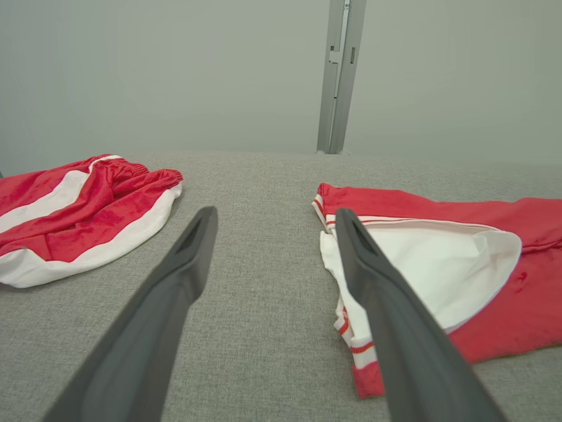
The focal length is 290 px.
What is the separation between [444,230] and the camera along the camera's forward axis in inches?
10.34

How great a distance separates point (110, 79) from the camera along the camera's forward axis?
0.693m

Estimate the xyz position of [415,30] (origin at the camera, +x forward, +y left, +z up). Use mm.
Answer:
(646, -311, 415)

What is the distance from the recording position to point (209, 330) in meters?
0.213

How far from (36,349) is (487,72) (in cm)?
95.8

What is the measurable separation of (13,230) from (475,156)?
100.9cm

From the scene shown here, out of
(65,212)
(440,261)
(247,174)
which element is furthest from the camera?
(247,174)

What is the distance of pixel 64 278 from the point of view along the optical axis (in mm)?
246

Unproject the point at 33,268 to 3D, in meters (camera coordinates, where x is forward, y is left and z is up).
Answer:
(0.230, 0.211, -0.050)

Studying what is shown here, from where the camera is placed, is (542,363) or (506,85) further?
(506,85)

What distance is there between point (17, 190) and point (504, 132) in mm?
1059

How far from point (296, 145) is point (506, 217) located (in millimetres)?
569

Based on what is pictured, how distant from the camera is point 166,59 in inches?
26.47

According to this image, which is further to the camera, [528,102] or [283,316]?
[528,102]

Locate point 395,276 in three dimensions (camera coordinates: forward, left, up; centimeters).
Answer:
(8.0, -3.1, -1.8)

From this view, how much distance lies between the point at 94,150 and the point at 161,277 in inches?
36.12

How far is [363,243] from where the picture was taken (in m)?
0.093

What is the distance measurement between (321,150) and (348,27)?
304 millimetres

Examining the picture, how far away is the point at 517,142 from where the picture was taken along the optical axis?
801mm

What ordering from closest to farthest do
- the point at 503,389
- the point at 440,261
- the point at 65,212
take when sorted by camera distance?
the point at 503,389, the point at 440,261, the point at 65,212

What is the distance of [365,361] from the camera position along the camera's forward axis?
179mm

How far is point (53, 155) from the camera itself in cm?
80.9
